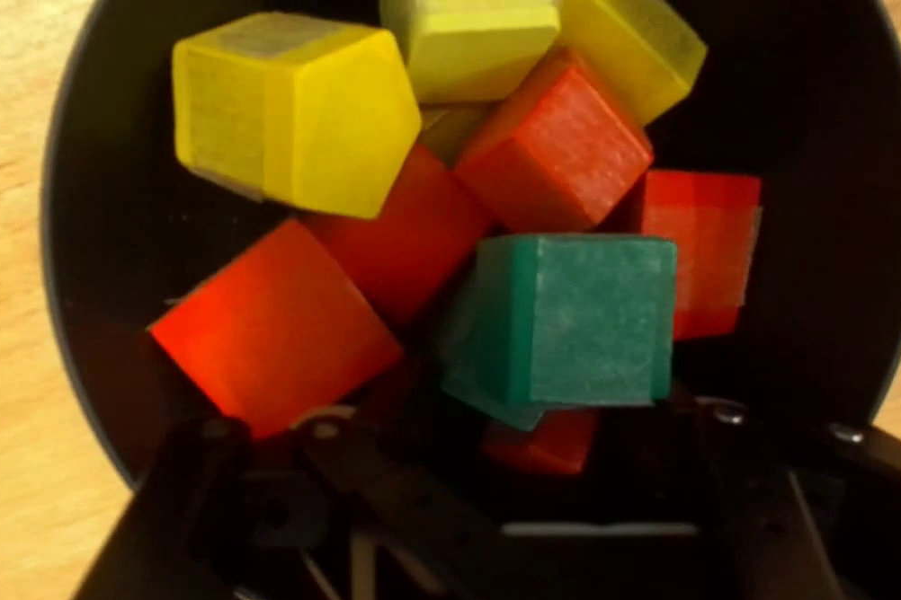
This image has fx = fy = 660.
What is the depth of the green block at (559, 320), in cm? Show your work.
Real size ≈ 3.8 cm
Endpoints: (475, 319), (671, 322)
Size in pixels = √((671 − 475)² + (322 − 319)²) = 196 px
Depth = focal length × real size ÷ size in pixels = 660 × 3.8 ÷ 196 = 12.8 cm
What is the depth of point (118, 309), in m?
0.140
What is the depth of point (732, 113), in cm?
15.6
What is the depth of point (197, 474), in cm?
10.4
